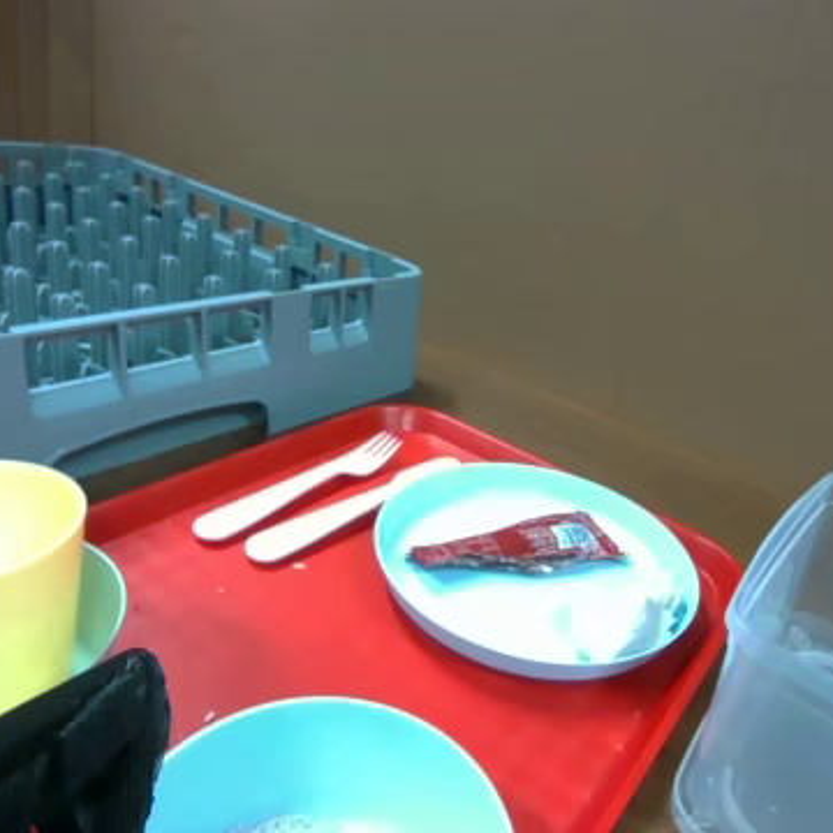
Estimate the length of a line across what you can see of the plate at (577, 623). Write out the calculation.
Physical span: about 17.9 cm
Opposite edges: (377, 519), (691, 624)
Apparent span = sqrt((691 - 377)^2 + (624 - 519)^2) = 331 px
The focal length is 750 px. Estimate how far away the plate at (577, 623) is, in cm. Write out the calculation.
Depth = focal length * physical span / apparent span = 750 * 17.9 / 331 = 40.6 cm
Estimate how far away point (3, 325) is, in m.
0.54
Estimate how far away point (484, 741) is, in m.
0.32
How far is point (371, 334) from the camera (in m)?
0.57
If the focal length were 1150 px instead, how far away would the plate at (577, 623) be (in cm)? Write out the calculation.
Depth = focal length * physical span / apparent span = 1150 * 17.9 / 331 = 62.2 cm
